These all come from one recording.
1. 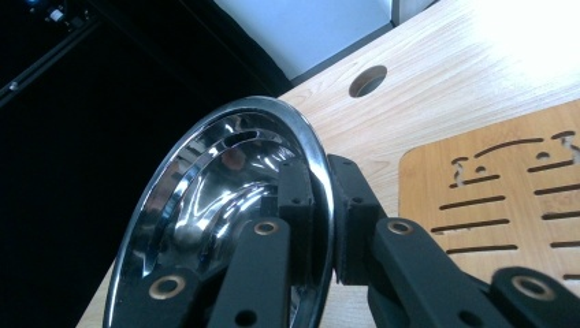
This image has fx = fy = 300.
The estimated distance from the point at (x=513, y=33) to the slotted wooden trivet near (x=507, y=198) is 156mm.
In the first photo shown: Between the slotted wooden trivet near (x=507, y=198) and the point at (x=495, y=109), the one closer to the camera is the slotted wooden trivet near (x=507, y=198).
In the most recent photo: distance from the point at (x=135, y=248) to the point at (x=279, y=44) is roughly 1839mm
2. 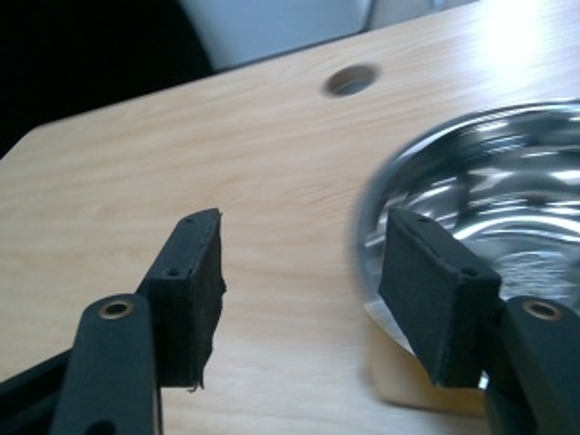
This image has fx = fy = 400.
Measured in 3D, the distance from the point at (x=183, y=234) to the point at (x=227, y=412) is 136mm.
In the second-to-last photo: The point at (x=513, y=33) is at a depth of 238mm.
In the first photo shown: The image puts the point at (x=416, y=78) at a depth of 288mm.
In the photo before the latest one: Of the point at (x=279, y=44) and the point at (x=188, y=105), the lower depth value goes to the point at (x=188, y=105).
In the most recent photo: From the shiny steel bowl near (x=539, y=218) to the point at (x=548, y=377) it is 164mm.
